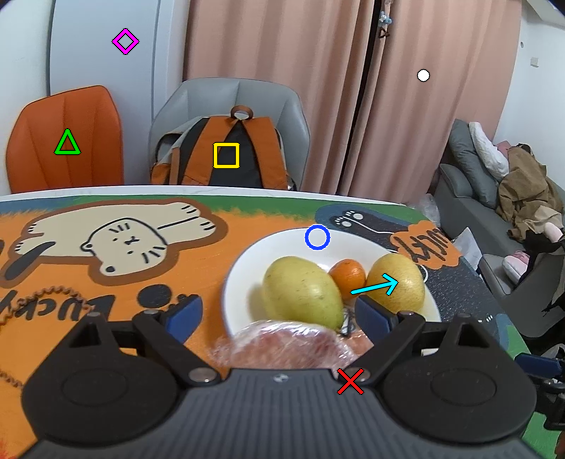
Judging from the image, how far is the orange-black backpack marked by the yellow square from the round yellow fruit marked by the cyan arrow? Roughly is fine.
53 centimetres

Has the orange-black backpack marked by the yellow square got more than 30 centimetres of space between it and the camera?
yes

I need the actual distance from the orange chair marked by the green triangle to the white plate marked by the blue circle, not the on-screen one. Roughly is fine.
95 centimetres

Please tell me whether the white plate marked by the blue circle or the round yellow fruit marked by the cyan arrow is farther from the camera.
the white plate

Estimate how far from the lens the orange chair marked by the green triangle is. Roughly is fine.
66 centimetres

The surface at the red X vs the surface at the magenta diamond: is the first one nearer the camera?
yes

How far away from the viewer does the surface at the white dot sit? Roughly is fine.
125 centimetres

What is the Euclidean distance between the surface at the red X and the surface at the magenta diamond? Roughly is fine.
108 centimetres

